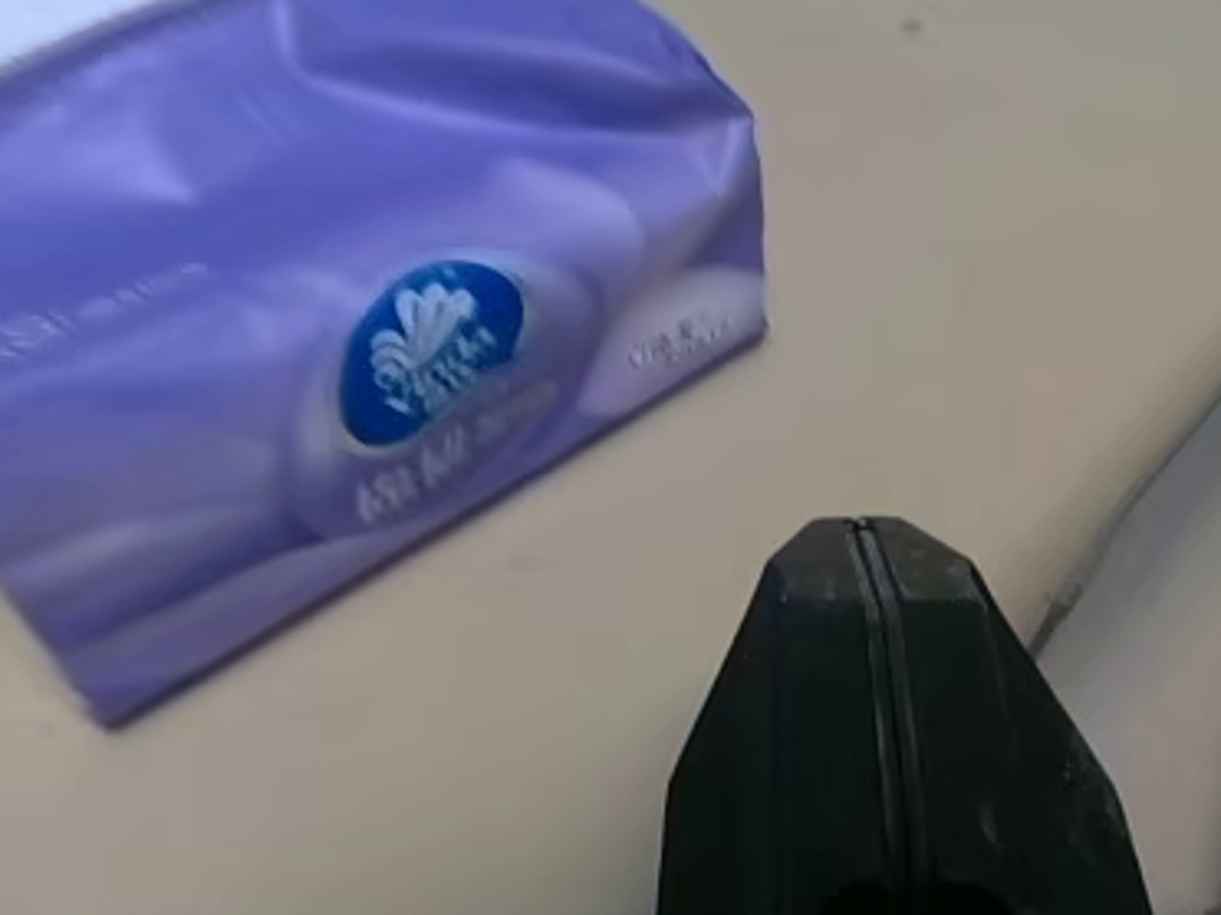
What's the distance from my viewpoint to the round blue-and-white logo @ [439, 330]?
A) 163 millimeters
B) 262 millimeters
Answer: A
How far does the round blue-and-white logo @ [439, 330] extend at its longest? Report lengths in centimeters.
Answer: 2.7 centimeters
